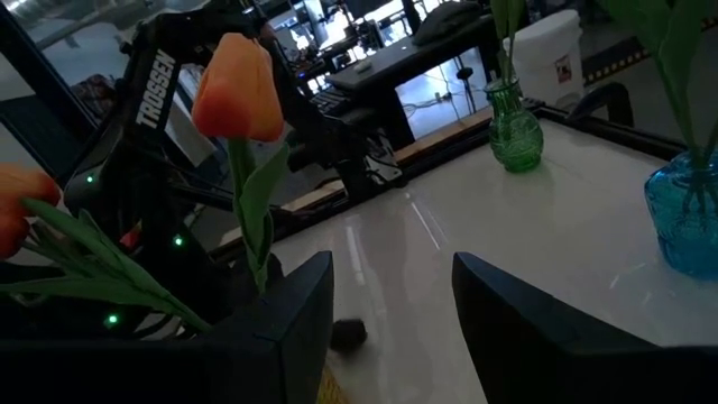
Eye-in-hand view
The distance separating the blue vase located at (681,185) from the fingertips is 29.3 centimeters.
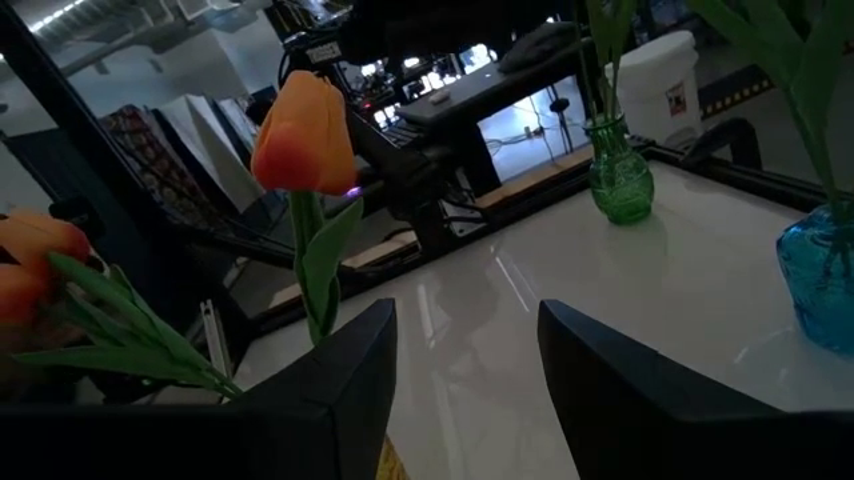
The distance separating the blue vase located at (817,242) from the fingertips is 29.6 centimeters.
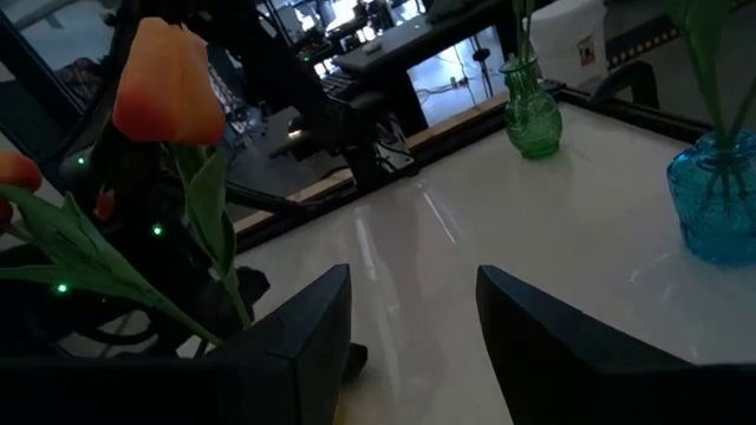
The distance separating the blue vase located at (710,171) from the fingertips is 28.7 centimeters.
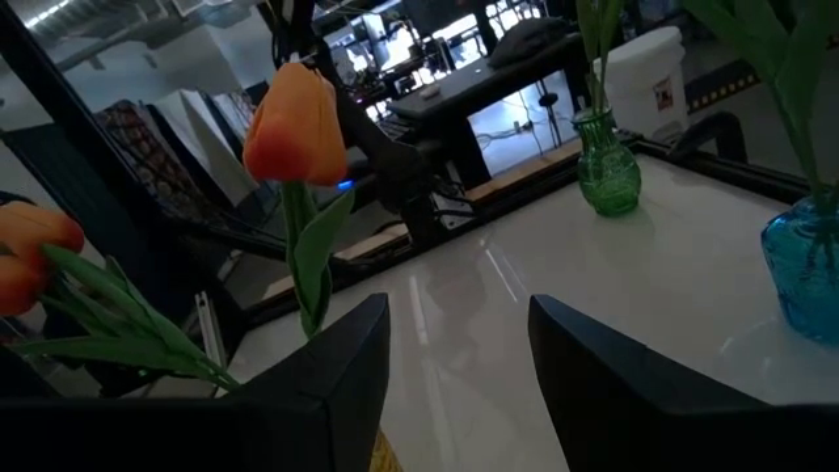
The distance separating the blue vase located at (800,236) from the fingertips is 29.5 centimeters.
